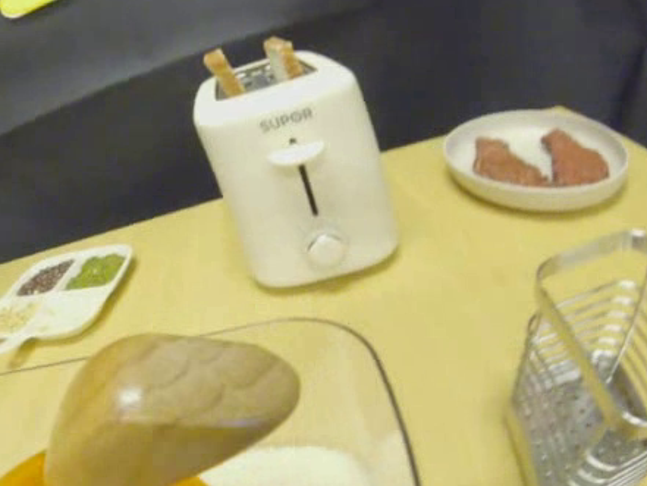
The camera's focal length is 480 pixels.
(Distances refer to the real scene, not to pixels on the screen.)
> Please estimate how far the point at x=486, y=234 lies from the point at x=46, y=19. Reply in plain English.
I get 605 mm.
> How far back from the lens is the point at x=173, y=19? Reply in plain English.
Its depth is about 535 mm.
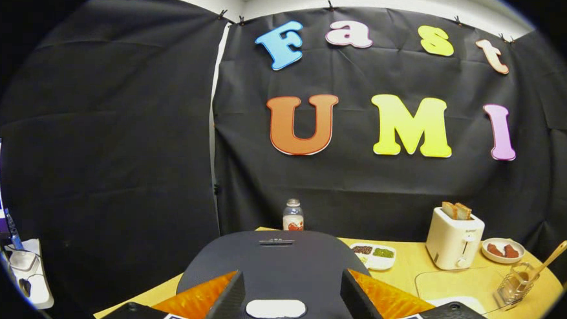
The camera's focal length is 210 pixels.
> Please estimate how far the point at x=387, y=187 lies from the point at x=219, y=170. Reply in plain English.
I get 777 mm.
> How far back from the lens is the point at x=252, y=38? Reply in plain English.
Its depth is about 998 mm.
